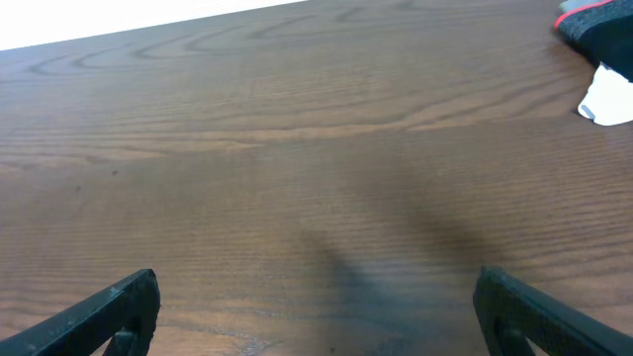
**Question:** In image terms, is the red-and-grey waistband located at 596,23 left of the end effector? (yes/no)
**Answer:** No.

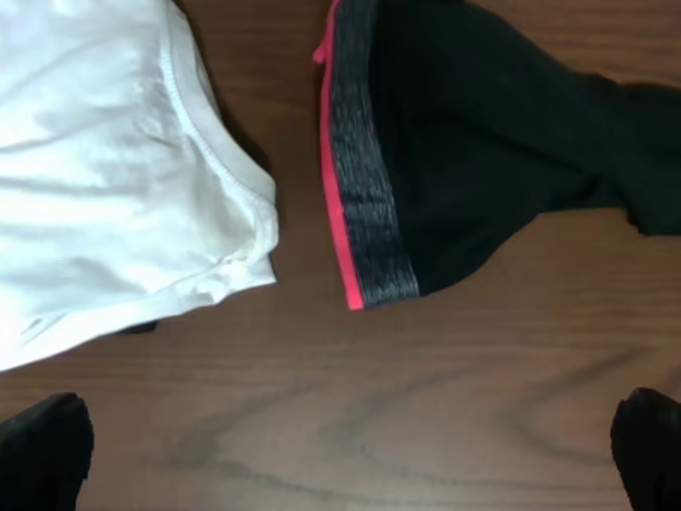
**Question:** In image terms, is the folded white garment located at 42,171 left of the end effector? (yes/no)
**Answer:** Yes.

